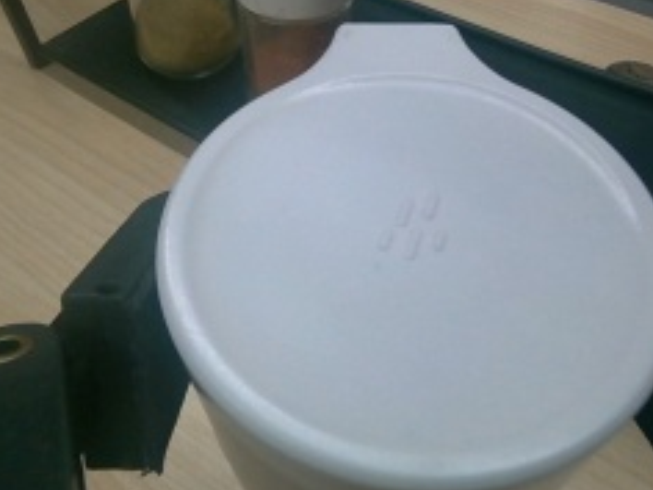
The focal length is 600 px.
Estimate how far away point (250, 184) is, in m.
0.08
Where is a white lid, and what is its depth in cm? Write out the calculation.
Position in the image: (421, 283)
Edge pixels: (219, 129), (618, 428)
Span in the image = sqrt((618 - 219)^2 + (428 - 129)^2) = 499 px
True span ≈ 5.8 cm
Depth = focal length * true span / span in the image = 600 * 5.8 / 499 = 7.0 cm
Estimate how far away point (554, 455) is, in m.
0.06
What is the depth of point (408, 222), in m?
0.07
